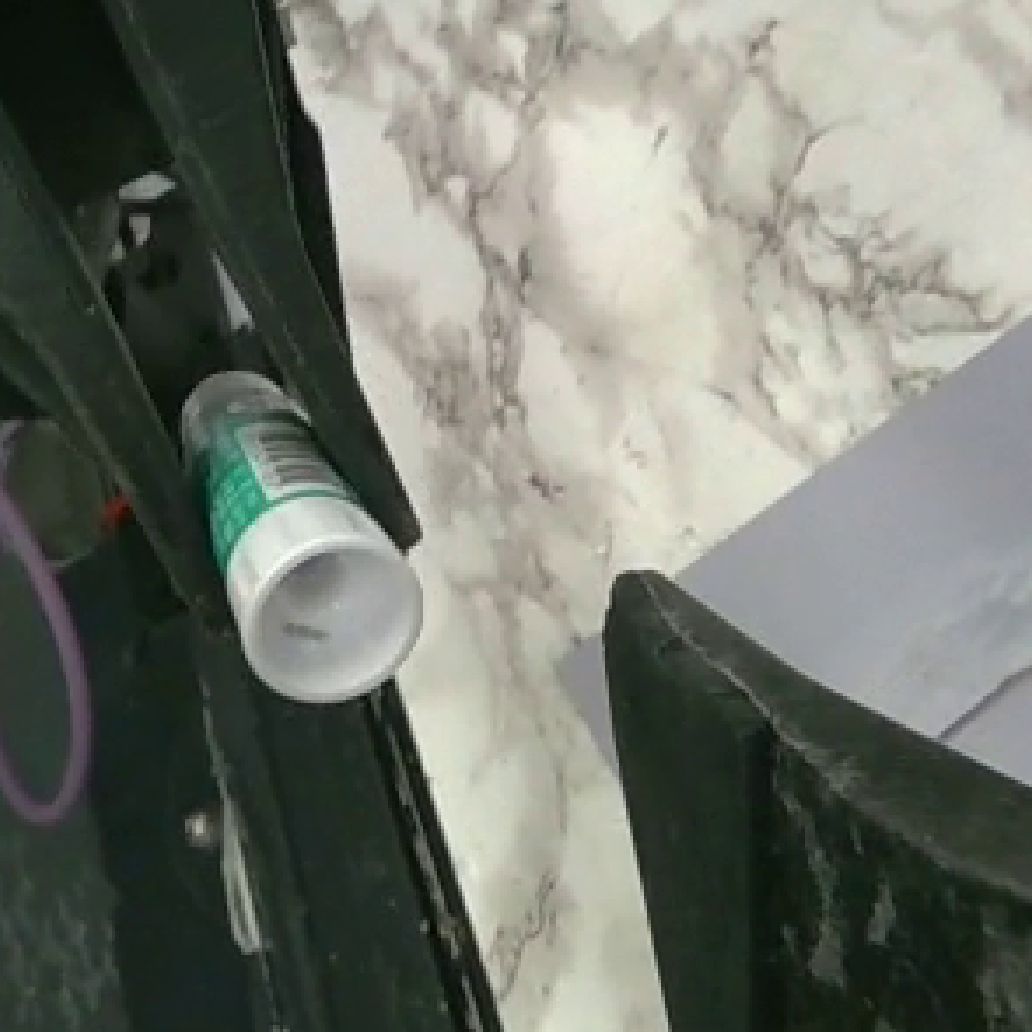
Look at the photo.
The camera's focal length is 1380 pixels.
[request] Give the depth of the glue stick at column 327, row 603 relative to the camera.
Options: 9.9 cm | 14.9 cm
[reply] 14.9 cm
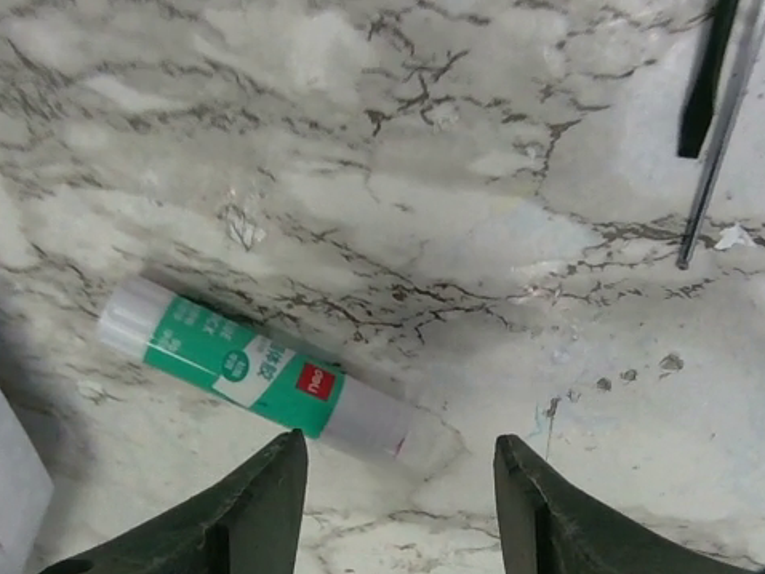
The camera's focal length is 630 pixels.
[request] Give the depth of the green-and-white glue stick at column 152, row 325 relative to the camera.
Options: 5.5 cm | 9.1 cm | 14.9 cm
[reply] 14.9 cm
